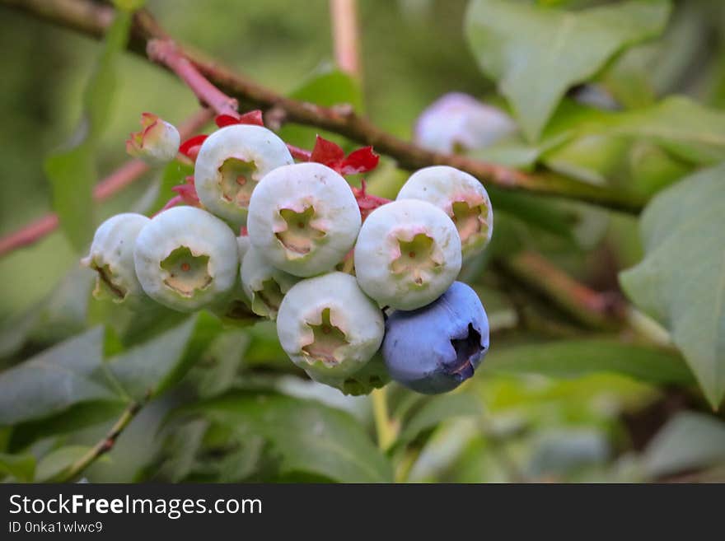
**Is the breadth of the unripe white blueberry seen at (303, 218) smaller than 3 cm? Yes or no?**
Yes.

